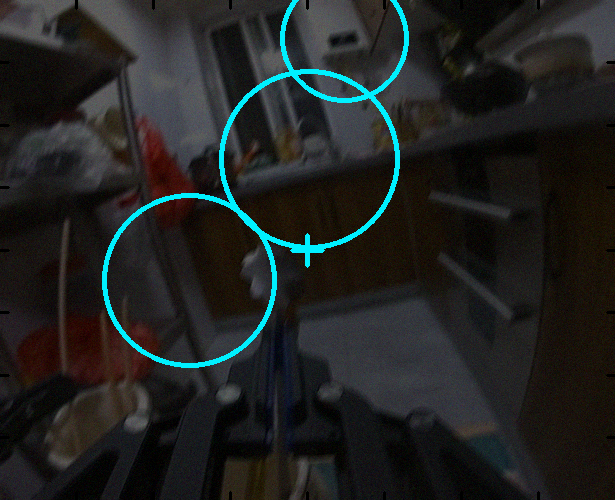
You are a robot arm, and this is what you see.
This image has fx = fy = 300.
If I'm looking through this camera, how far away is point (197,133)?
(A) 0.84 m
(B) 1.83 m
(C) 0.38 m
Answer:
(B)
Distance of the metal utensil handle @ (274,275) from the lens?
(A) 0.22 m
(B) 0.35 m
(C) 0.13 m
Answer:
(C)
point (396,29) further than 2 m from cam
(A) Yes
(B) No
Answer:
(B)
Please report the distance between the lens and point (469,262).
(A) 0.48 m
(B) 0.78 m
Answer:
(B)
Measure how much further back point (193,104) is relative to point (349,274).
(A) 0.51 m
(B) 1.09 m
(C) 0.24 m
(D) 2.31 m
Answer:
(C)
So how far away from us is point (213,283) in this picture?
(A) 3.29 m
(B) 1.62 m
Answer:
(B)
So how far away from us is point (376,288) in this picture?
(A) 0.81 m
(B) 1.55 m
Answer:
(B)
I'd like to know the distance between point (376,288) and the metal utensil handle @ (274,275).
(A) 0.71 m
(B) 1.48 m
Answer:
(B)
